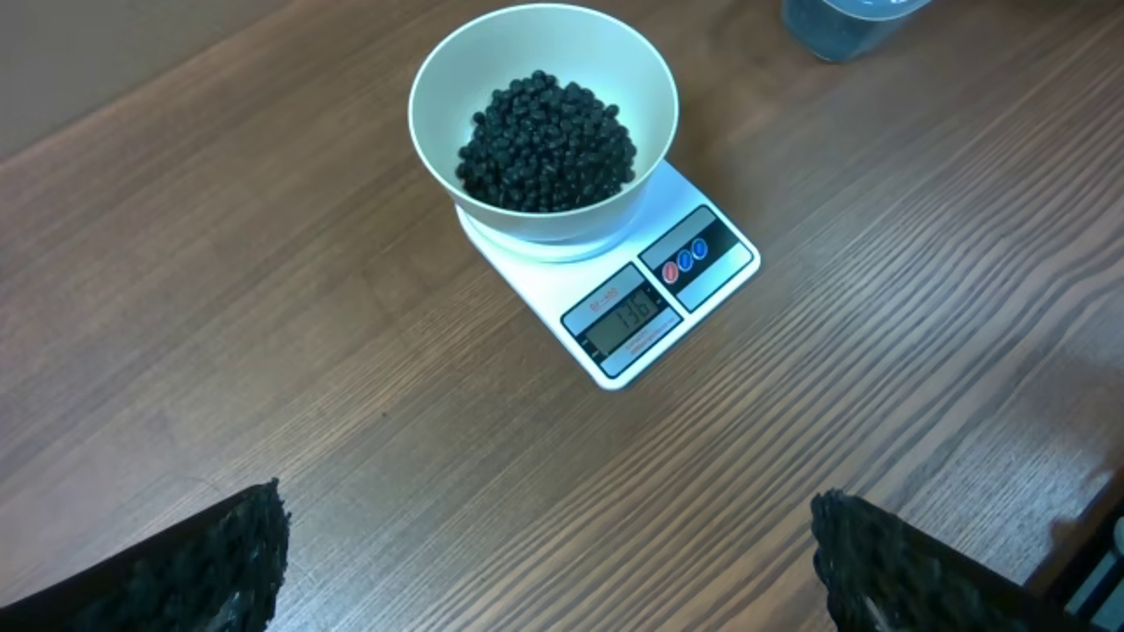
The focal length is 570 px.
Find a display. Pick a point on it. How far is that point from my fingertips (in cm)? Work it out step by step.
Where the fingertips would meet: at (558, 519), depth ~ 9.5 cm
Display: at (634, 309), depth ~ 39.1 cm
Forward = object depth - fingertip depth = 39.1 - 9.5 = 29.6 cm
Right of the fingertips ~ 4.9 cm
Down from the fingertips ~ -3.9 cm
Straight-line distance = sqrt(forward**2 + right**2 + down**2) = sqrt(29.6**2 + 4.9**2 + (-3.9)**2) = 30.3 cm
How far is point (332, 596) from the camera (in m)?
0.348
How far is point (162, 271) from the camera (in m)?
0.429
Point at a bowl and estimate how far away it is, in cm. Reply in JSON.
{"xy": [564, 41], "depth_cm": 39.6}
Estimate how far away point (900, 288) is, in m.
0.416
